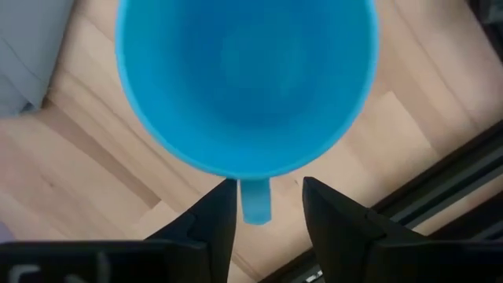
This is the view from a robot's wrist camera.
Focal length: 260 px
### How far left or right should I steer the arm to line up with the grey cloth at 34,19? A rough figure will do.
14 centimeters left.

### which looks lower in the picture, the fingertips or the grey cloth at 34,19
The fingertips.

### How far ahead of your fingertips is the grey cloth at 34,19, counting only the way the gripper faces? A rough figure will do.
8 centimeters.

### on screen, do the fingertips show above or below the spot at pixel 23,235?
Above.

